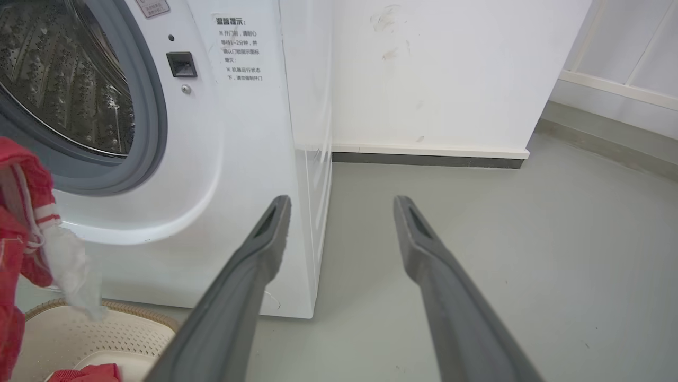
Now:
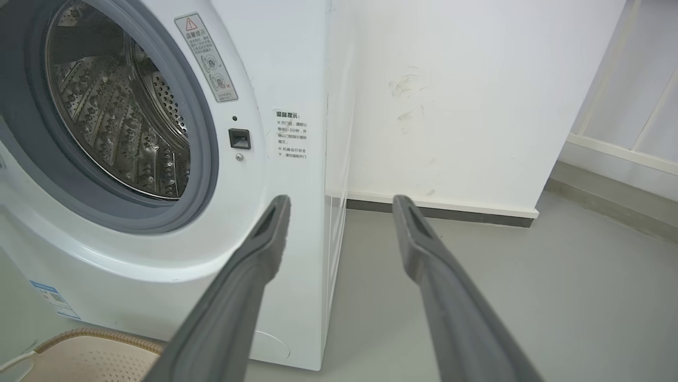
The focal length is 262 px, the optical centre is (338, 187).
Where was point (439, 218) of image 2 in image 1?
[426, 165]
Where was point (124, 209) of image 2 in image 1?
[77, 169]
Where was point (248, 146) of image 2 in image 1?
[193, 74]
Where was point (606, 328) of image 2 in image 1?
[594, 260]
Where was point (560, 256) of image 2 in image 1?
[550, 195]
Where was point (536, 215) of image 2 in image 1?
[526, 156]
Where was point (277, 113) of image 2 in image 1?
[217, 20]
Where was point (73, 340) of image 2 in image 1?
[51, 311]
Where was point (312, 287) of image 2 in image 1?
[292, 236]
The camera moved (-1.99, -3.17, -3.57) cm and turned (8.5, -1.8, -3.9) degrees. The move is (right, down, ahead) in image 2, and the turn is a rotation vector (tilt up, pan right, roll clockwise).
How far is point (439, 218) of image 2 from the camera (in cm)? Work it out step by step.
In image 1: (426, 165)
Lens distortion: small
Without the rotation = (426, 165) rotated by (-8.5, 1.8, 3.9) degrees = (435, 210)
Parallax in y = 210 − 218 = -8 px, too small to triangulate
Depth by eye ≈ 100.5 cm
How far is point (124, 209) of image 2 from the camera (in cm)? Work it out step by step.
In image 1: (77, 169)
Lens distortion: too large to triangulate
Depth by eye ≈ 41.6 cm
